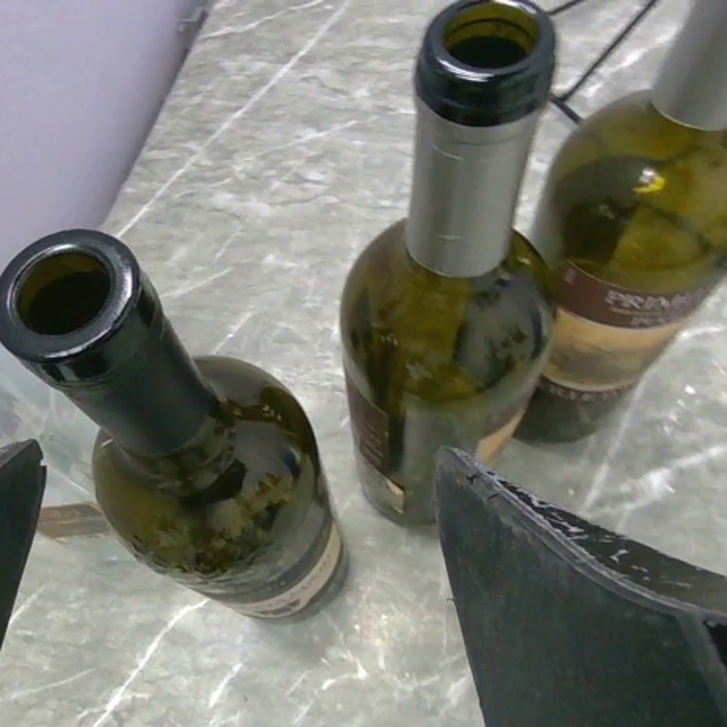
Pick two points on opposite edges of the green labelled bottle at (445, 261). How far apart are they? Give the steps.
Real span ≈ 5.9 cm
Edge pixels: (356, 261), (543, 263)
Apparent span = √((543 − 356)² + (263 − 261)²) = 187 px
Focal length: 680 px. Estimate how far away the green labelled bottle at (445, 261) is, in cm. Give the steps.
Distance from the camera = focal length × real span / apparent span = 680 × 5.9 / 187 = 21.5 cm
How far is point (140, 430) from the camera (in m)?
0.158
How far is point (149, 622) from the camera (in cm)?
38.4
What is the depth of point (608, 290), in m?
0.244
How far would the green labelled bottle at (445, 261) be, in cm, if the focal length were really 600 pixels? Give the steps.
Distance from the camera = focal length × real span / apparent span = 600 × 5.9 / 187 = 18.9 cm
